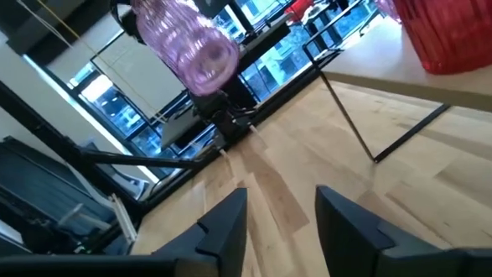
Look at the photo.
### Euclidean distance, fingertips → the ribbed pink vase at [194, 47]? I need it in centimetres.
Right now, the ribbed pink vase at [194, 47] is 19.6 cm from the gripper tips.

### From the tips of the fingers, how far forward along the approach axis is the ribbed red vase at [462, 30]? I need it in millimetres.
The along-axis distance from the fingertips to the ribbed red vase at [462, 30] works out to 53 mm.

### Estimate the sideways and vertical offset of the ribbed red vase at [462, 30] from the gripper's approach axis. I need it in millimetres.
The sideways and vertical offset from the gripper's axis to the ribbed red vase at [462, 30] is 93 mm right and 65 mm up.

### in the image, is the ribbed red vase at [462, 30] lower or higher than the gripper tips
The ribbed red vase at [462, 30] is higher in the image.

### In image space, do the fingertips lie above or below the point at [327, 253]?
In the frame, the fingertips are above the point at [327, 253].

